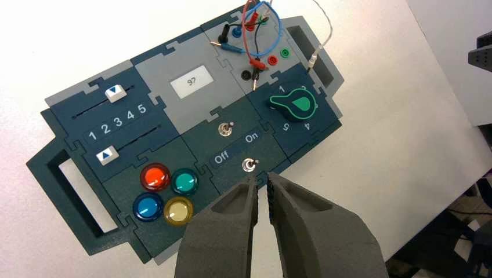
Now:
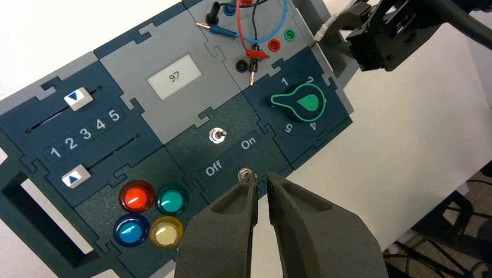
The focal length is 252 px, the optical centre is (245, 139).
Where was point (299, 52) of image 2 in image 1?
[293, 67]
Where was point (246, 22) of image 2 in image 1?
[250, 42]
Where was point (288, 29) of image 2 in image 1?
[284, 49]
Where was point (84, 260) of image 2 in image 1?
[105, 234]
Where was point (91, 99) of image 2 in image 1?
[125, 94]
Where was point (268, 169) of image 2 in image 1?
[269, 161]
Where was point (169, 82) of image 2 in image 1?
[187, 85]
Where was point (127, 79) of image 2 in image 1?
[154, 81]
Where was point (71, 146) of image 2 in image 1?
[105, 131]
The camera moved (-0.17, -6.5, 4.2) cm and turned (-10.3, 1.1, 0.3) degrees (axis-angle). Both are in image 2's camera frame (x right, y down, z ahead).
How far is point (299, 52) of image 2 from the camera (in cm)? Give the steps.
Match in image 1: (293, 67)
Lens distortion: small
With the camera's turn undone = (293, 67) rotated by (10.3, -1.1, -0.3) degrees = (291, 15)
Disparity in y = 15 − 52 = -37 px
Pixels from centre = 15 − 139 = -124 px
Depth = (focal length × move down − pixels from centre × move ahead) ÷ disparity = (252 × (-6.5) − (-124) × 4.2) ÷ (-37) = (-1638 − (-520.8)) ÷ (-37) = -1117.2 ÷ (-37) = 30.2 cm
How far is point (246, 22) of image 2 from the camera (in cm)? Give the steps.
Match in image 1: (250, 42)
Lens distortion: small
With the camera's turn undone = (250, 42) rotated by (10.3, -1.1, -0.3) degrees = (245, -15)
Disparity in y = -15 − 22 = -37 px
Pixels from centre = -15 − 139 = -154 px
Depth = (focal length × move down − pixels from centre × move ahead) ÷ disparity = (252 × (-6.5) − (-154) × 4.2) ÷ (-37) = (-1638 − (-646.8)) ÷ (-37) = -991.2 ÷ (-37) = 26.8 cm
